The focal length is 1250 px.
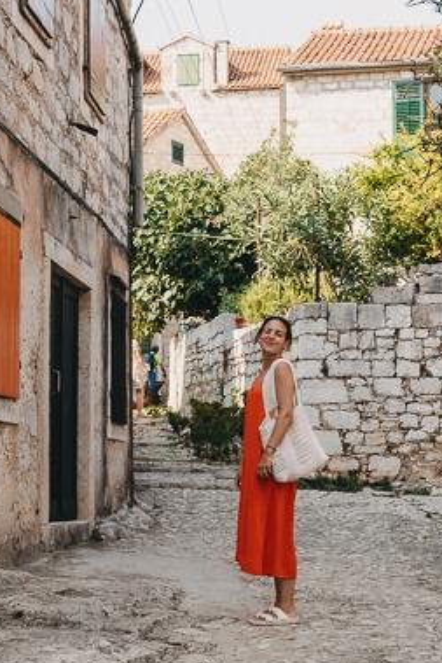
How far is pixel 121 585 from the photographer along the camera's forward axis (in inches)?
298

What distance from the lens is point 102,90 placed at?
1171 cm

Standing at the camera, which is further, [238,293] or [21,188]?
[238,293]

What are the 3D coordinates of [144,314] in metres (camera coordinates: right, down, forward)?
(-1.75, -0.40, 28.74)

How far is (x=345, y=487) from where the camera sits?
50.5 feet

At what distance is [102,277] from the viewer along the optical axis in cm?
1144

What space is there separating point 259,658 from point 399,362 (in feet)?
34.2

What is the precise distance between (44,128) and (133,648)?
453cm

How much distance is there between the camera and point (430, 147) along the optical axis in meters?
8.91

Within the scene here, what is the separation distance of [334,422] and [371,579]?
7551 mm

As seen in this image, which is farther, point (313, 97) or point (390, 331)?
point (313, 97)

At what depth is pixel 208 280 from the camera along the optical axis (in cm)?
2757

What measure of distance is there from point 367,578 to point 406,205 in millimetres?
12994

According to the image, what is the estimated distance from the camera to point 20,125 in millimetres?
8428

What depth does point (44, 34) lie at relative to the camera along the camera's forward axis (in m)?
9.10

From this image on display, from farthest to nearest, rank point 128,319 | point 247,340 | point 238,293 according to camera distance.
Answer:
point 238,293, point 247,340, point 128,319

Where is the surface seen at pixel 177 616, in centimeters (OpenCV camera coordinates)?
(-24, 155, 677)

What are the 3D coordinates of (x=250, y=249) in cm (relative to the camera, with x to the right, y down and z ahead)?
(64, -175, 2678)

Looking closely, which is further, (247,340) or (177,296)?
(177,296)

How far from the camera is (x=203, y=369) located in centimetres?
2279

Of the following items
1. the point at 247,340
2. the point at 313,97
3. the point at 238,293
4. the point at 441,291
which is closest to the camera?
the point at 441,291

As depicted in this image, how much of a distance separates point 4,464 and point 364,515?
526 centimetres

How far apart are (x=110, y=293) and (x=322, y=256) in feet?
27.1
